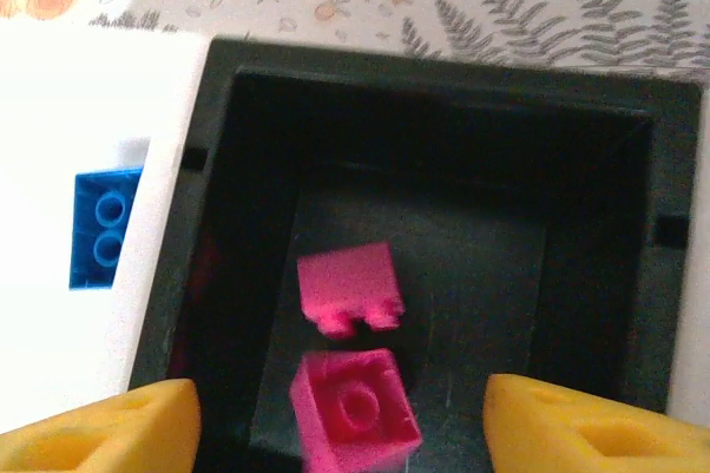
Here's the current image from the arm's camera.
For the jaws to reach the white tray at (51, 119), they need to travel 13.8 centimetres to the left, 2.4 centimetres up and 15.4 centimetres forward.
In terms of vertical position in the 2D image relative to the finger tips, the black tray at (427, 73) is further up.
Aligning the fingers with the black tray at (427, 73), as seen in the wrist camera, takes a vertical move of 5.8 centimetres up.
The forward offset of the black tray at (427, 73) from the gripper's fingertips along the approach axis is 4.7 centimetres.
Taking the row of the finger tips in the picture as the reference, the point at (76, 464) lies below it.
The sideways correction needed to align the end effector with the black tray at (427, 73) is 2.1 centimetres to the right.
